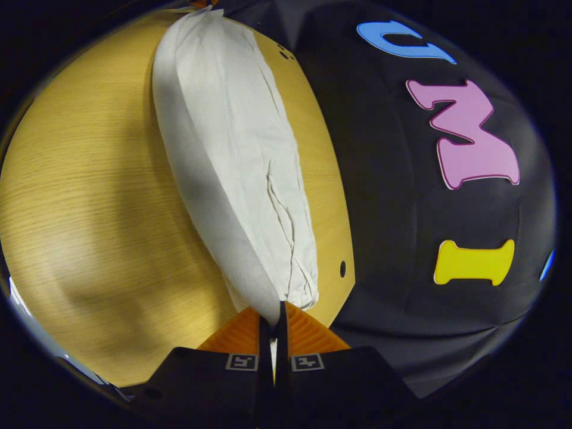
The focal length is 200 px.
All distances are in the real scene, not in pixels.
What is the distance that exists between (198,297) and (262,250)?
110mm

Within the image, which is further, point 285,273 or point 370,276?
point 370,276

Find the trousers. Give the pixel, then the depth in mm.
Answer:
[229, 155], 208 mm

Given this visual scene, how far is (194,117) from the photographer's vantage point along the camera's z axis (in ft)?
0.555

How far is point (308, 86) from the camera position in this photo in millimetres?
559

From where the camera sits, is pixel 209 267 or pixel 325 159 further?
pixel 325 159

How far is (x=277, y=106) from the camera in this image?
0.337m

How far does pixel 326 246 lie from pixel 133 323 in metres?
0.415

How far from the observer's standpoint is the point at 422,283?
0.477m

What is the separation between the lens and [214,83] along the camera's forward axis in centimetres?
18.7

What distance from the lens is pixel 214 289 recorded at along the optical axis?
0.570 feet

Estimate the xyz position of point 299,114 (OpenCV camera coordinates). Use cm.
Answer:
(3.9, -29.3, 43.2)

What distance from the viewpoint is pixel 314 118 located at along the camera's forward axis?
1.715 ft

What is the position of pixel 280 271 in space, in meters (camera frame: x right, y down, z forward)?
(-0.008, 0.098, 0.277)

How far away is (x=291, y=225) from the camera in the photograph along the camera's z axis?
31.5cm

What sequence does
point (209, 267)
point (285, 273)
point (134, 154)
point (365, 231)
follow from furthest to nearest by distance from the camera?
point (365, 231)
point (285, 273)
point (209, 267)
point (134, 154)

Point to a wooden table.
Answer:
[86, 196]

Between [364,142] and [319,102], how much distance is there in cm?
25.3

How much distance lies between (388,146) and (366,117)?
13.1 cm
